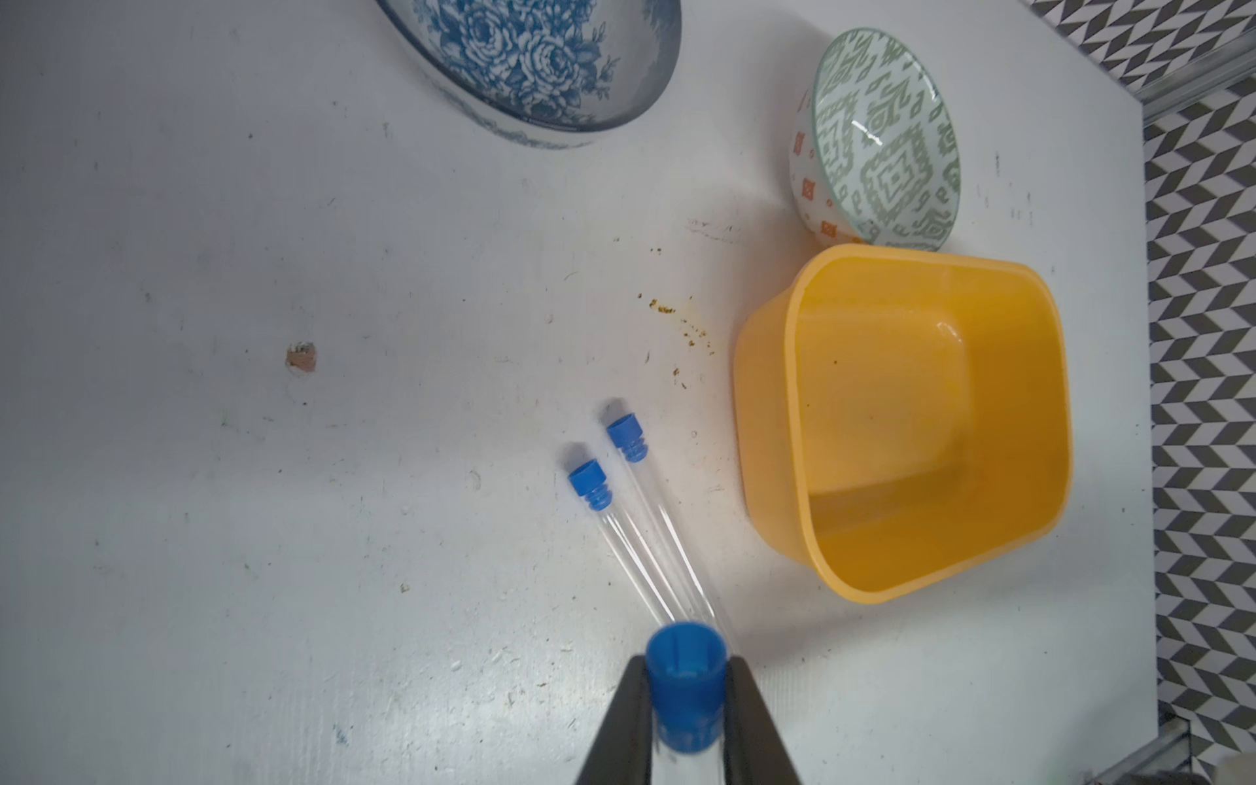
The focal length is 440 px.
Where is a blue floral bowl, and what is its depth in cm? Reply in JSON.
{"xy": [551, 69], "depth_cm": 20.3}
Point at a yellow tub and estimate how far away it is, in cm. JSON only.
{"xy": [905, 439], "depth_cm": 32.7}
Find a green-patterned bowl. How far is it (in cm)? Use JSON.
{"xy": [874, 151], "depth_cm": 28.6}
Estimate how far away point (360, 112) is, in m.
0.184
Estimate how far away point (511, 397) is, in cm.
20.7
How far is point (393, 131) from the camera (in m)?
0.190
